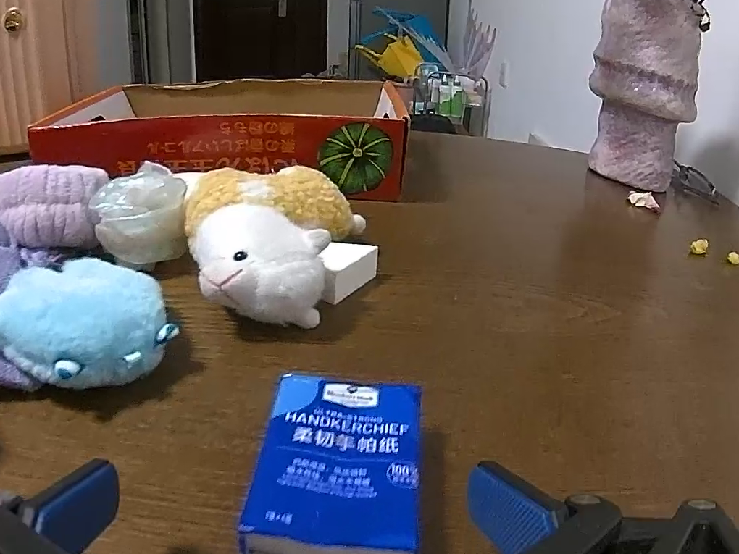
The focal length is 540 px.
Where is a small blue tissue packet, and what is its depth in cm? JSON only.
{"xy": [332, 503], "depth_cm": 15.5}
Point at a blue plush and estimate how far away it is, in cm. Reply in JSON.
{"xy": [86, 323], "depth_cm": 21.4}
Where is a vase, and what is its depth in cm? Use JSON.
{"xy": [650, 29], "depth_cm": 40.8}
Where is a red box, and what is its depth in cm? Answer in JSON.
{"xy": [340, 127], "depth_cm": 39.4}
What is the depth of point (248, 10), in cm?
411.7
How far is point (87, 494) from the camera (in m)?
0.112
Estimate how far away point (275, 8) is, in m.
4.097
